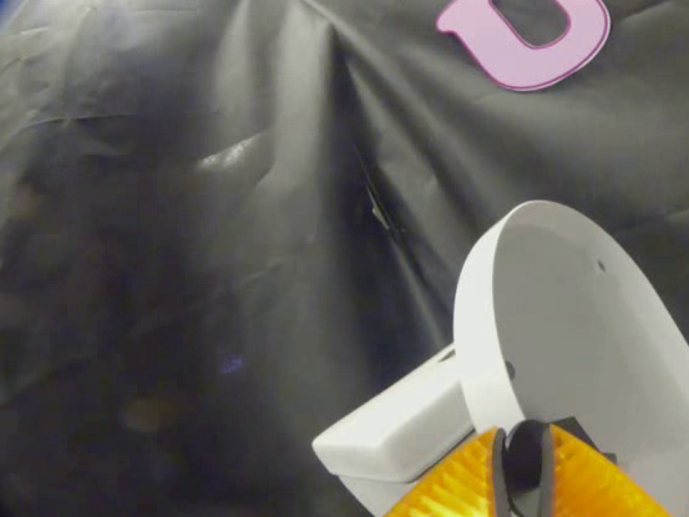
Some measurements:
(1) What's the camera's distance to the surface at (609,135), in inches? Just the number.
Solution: 23.8
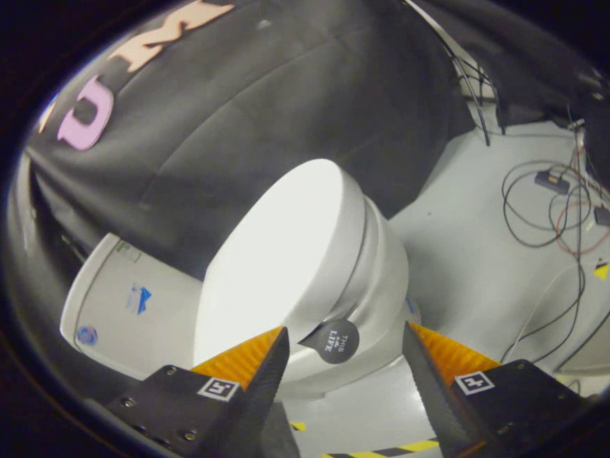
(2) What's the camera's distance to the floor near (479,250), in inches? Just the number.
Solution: 13.8
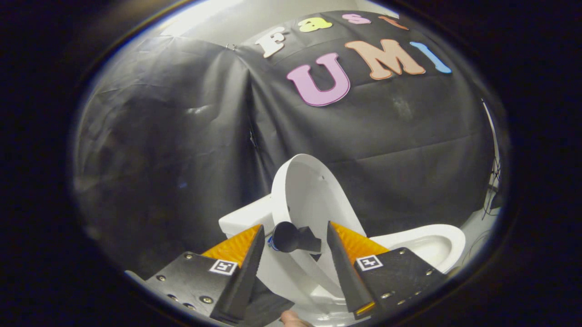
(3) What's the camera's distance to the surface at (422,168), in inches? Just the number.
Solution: 21.8
